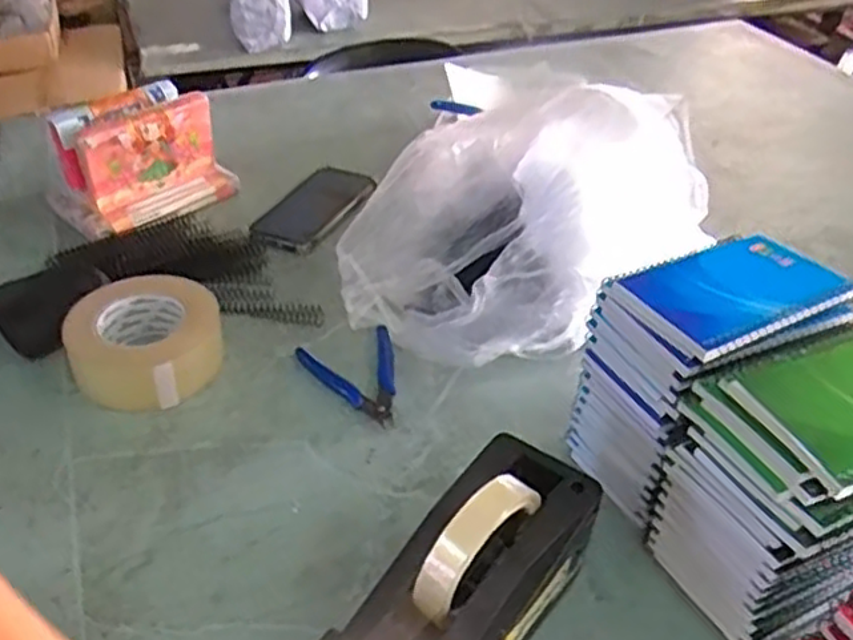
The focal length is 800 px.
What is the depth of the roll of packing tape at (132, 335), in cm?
70.0
